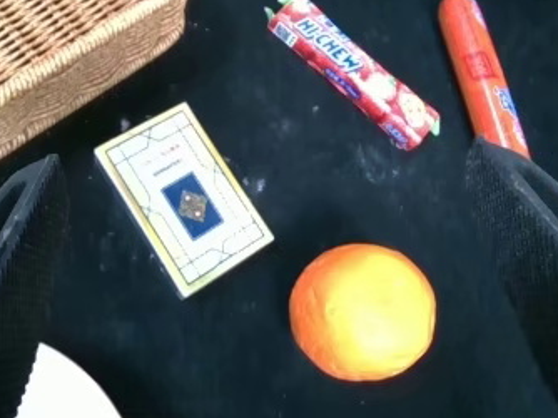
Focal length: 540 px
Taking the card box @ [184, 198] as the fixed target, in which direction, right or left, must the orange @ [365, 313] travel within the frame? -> left
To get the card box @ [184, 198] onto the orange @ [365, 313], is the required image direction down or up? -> down
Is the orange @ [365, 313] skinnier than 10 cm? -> yep
